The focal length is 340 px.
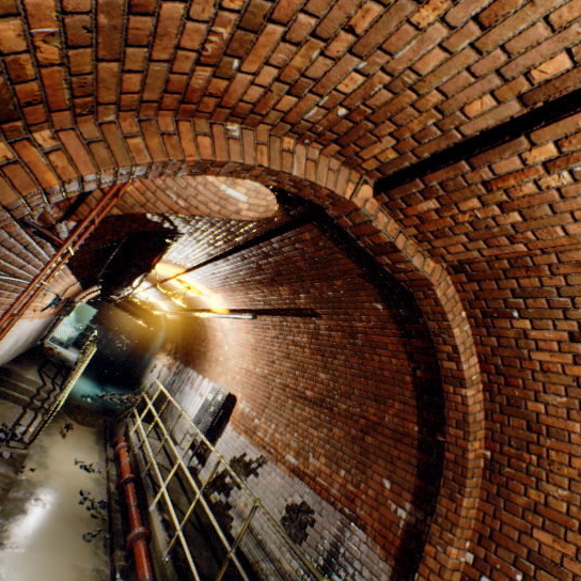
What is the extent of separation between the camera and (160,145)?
6.13 feet

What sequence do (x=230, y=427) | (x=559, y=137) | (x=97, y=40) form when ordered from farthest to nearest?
(x=230, y=427), (x=559, y=137), (x=97, y=40)

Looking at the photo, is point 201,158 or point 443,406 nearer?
point 201,158

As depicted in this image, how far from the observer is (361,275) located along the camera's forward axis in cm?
383

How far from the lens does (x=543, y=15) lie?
4.00ft

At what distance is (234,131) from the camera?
206 cm

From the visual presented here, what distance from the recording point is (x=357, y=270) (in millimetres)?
3600

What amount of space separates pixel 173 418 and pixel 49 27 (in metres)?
11.7

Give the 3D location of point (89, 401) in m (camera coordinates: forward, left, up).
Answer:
(13.52, 7.74, -4.32)

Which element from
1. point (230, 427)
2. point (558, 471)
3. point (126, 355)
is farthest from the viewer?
point (126, 355)

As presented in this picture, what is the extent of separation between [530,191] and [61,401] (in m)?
8.77

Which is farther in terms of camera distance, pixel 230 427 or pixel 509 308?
pixel 230 427

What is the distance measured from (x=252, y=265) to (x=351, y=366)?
2088 mm

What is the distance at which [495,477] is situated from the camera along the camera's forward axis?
2952 millimetres

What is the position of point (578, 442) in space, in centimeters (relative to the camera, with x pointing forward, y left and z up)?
(244, -222, -117)

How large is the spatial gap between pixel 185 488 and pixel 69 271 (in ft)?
14.9

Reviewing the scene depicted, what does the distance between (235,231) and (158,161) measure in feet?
8.66

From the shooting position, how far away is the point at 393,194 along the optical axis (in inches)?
93.2

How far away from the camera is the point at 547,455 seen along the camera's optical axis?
8.59 ft

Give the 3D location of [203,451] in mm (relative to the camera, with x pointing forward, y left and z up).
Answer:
(8215, 2083, -3911)

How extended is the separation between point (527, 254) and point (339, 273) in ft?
6.34

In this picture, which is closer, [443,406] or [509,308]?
[509,308]

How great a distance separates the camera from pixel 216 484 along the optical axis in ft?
22.5
